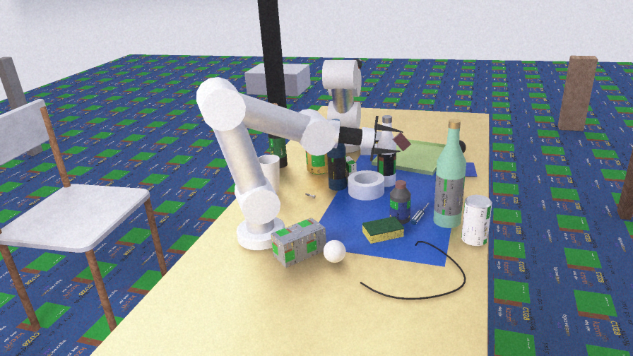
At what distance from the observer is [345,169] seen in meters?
1.562

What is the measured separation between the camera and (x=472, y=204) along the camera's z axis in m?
1.218

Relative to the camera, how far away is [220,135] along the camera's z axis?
1169mm

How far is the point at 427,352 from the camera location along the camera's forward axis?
3.140ft

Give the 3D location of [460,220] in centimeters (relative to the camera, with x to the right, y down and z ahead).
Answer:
(40.5, 11.8, 136.1)

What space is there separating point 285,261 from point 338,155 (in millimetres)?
441

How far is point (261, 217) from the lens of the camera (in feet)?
4.163

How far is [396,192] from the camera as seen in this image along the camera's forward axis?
1.349 meters

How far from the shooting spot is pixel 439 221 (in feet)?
4.434

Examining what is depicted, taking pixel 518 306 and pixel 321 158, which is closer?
pixel 321 158

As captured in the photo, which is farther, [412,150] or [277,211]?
[412,150]

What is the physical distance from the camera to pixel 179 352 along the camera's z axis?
0.995 metres

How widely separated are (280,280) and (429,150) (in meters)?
0.884

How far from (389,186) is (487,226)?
407 mm

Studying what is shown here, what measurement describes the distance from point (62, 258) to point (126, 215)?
2.645 ft

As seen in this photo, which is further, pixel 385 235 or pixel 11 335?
pixel 11 335

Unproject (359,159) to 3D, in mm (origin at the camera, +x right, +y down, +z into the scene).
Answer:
(160, -66, 1784)
